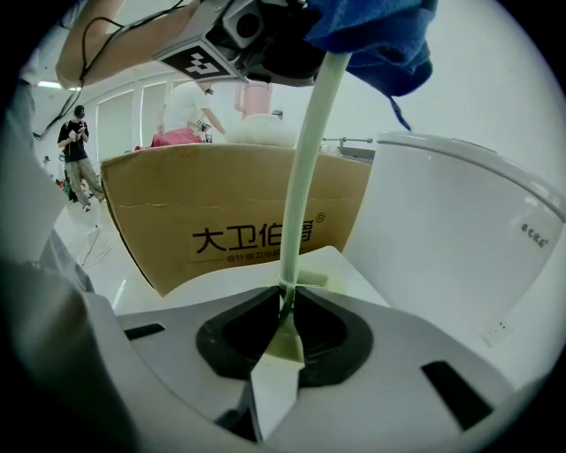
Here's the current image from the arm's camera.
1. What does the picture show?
A fisheye view from a gripper holding a pale green stick-like tool, with a brown carton, a white toilet-like fixture and people in a bright room.
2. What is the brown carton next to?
A white toilet-like fixture
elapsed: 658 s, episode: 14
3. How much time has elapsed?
The elapsed time is 658 s.
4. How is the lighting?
Bright, with dark fisheye corners
5. How far into the scene is the spot at pixel column 187, row 202, counting from the camera? No need to be exact.
25 centimeters
6. Tell me the distance from the camera to the spot at pixel column 286, row 171. No need to be exact.
30 centimeters
7. Give me the depth of the cardboard box at column 221, row 204. No need to be exact.
29 centimeters
